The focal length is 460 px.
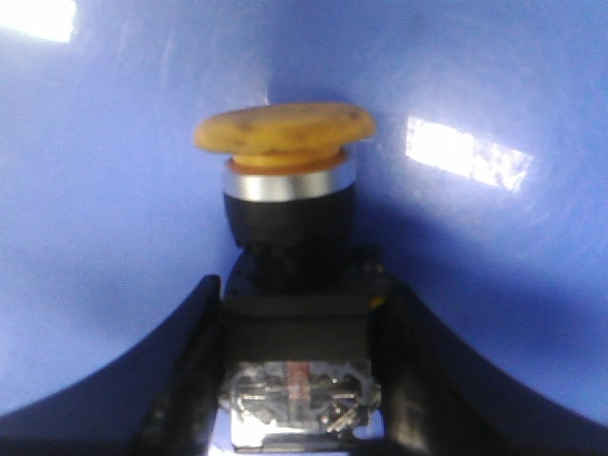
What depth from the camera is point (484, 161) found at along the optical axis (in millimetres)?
118

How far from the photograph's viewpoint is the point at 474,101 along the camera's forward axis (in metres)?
0.115

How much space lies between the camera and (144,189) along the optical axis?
12.6 centimetres

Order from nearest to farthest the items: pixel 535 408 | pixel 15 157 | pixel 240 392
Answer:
pixel 535 408, pixel 240 392, pixel 15 157

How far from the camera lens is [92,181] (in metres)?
0.126

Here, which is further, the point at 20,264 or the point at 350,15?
the point at 20,264

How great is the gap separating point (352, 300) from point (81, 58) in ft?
0.293

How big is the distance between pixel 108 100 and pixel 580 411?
0.154 metres

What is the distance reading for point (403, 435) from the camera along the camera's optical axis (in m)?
0.092

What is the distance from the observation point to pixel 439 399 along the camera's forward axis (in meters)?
0.077

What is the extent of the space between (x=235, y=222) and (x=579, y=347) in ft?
0.333

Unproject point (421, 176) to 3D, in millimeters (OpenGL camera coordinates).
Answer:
(30, 8, -121)

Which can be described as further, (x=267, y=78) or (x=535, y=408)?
(x=267, y=78)

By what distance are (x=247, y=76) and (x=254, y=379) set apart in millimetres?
71

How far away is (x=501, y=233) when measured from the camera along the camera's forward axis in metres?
0.123

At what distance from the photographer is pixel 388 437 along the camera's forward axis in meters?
0.101

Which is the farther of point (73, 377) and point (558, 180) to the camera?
point (73, 377)

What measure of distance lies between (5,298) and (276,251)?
9.2 cm

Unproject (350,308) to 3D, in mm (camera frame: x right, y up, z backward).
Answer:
(10, -21, -98)

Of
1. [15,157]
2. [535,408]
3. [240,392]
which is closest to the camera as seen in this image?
[535,408]

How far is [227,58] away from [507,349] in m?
0.109

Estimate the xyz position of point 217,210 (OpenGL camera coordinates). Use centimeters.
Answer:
(-2.4, -0.1, -12.6)

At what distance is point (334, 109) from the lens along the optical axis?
0.332 feet
